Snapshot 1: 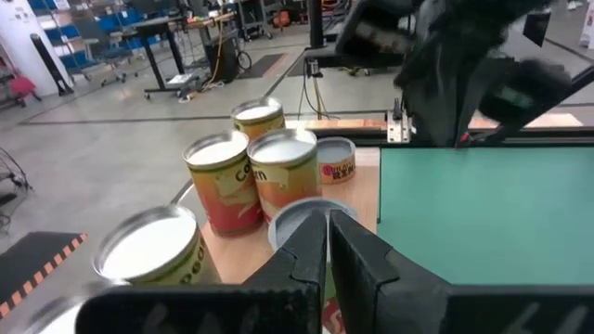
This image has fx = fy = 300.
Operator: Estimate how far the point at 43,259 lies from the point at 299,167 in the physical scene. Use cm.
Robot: 221.5 centimeters.
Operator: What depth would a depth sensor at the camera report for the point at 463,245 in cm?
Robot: 45.5 centimeters.
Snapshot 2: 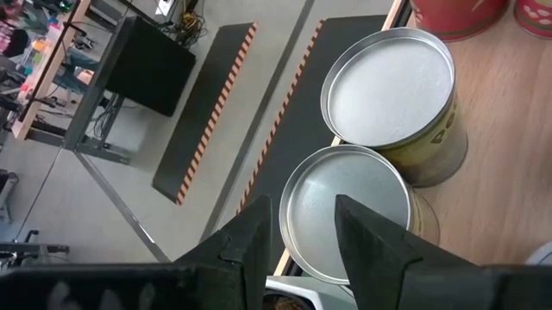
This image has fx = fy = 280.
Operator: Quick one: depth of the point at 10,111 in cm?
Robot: 228.4 centimeters.
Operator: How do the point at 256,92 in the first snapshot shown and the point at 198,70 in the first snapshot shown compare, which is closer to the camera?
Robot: The point at 256,92 in the first snapshot shown.
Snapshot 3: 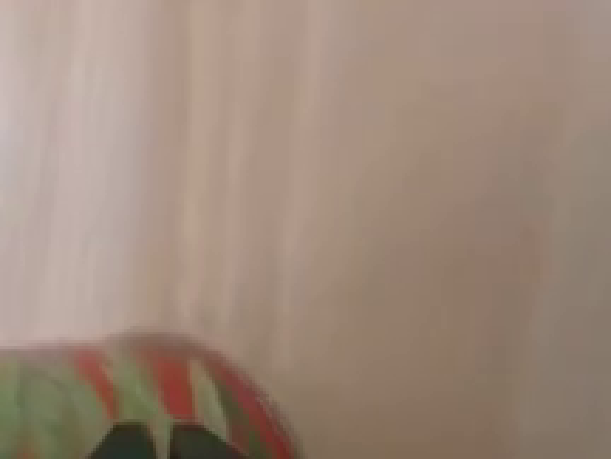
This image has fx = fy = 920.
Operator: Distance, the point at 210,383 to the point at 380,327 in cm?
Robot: 2.7 centimeters.
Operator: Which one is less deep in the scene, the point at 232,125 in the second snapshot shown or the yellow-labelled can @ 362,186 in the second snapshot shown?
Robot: The yellow-labelled can @ 362,186 in the second snapshot shown.
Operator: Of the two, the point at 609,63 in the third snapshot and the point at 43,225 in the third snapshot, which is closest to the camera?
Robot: The point at 609,63 in the third snapshot.
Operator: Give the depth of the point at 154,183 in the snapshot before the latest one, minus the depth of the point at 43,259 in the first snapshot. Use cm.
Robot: 47.2 centimeters.
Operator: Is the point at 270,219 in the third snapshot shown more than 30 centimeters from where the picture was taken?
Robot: No.
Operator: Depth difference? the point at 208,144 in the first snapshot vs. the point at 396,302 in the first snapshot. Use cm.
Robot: 27.6 centimeters.
